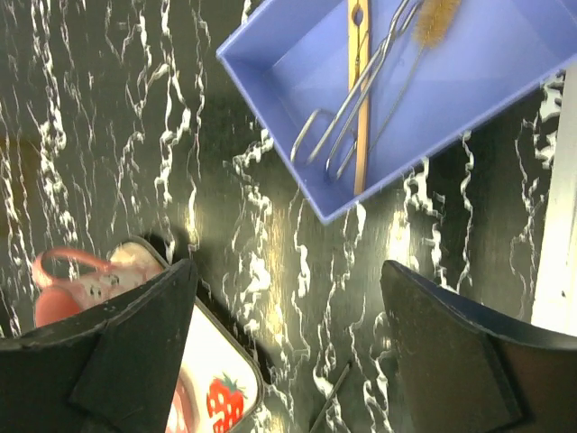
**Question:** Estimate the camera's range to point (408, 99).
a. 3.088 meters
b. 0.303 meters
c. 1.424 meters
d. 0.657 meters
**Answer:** b

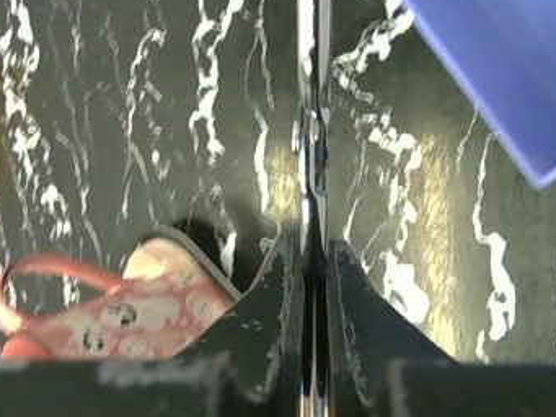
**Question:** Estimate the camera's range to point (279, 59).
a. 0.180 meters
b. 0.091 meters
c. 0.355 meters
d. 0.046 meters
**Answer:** c

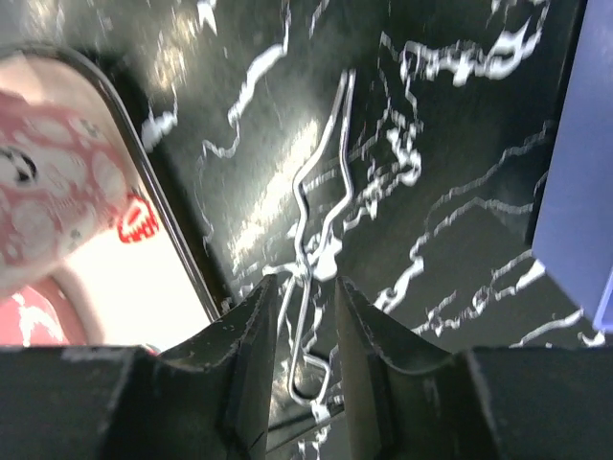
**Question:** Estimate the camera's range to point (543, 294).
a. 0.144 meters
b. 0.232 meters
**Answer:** b

